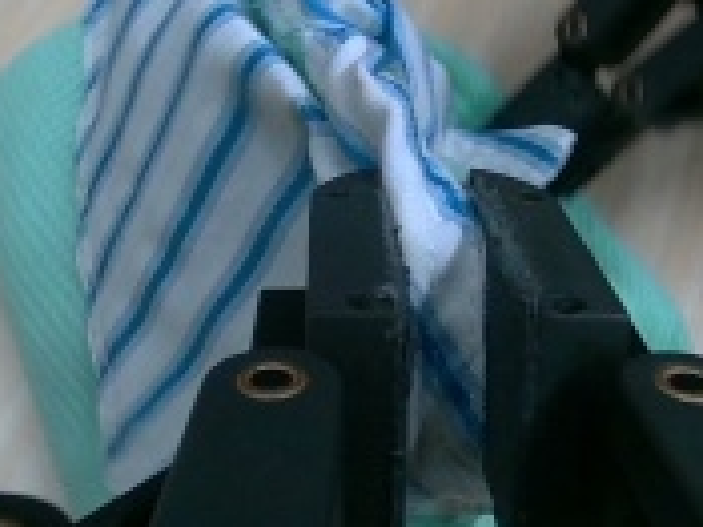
Query: Check if the spot at pixel (38,150) is closer to camera than the spot at pixel (399,195).
(a) Yes (b) No
Result: (b) No
Query: How far does the camera sit from the spot at pixel (423,235)?
(a) 10.0 centimeters (b) 5.9 centimeters (c) 16.7 centimeters
Result: (a) 10.0 centimeters
Query: distance the spot at pixel (399,195) and the spot at pixel (636,512)
(a) 4.6 centimeters (b) 2.1 centimeters
Result: (a) 4.6 centimeters
Query: Along the viewing direction, how far away is the spot at pixel (383,219)?
(a) 9.5 centimeters (b) 4.8 centimeters
Result: (a) 9.5 centimeters
Query: For the log: distance between the spot at pixel (423,235) and the spot at pixel (38,150)?
(a) 7.3 centimeters (b) 13.4 centimeters
Result: (b) 13.4 centimeters
Query: The spot at pixel (636,492) and the spot at pixel (2,243): which of them is farther from the lens?
(a) the spot at pixel (2,243) (b) the spot at pixel (636,492)
Result: (a) the spot at pixel (2,243)
Query: distance from the spot at pixel (383,219) to the spot at pixel (2,243)?
(a) 6.6 centimeters (b) 13.4 centimeters (c) 26.9 centimeters (d) 54.3 centimeters
Result: (b) 13.4 centimeters
